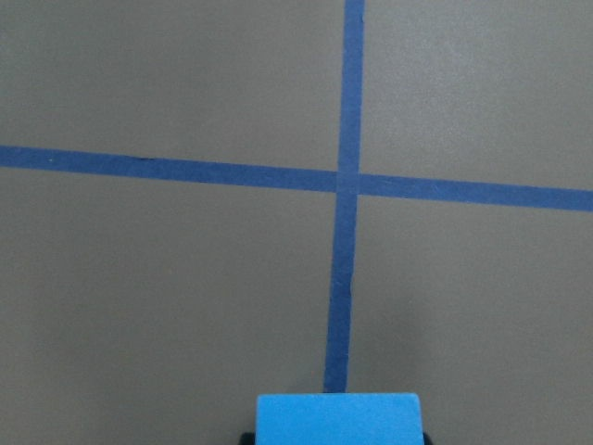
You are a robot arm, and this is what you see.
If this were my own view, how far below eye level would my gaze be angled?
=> 81 deg
